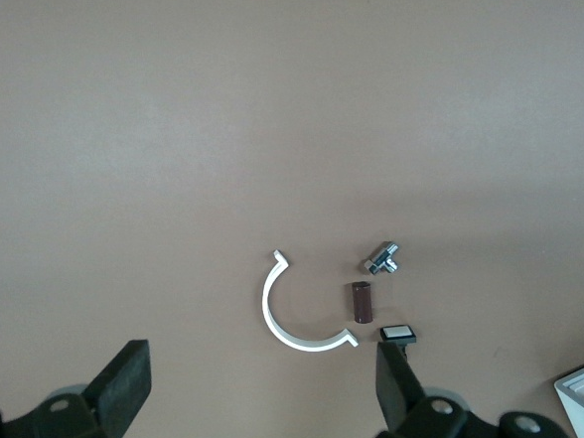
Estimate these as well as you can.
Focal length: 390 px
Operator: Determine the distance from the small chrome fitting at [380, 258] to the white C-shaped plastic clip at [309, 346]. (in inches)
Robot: 7.1
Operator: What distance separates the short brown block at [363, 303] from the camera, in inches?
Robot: 24.0
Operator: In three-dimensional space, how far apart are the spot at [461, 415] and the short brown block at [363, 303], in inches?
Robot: 20.5
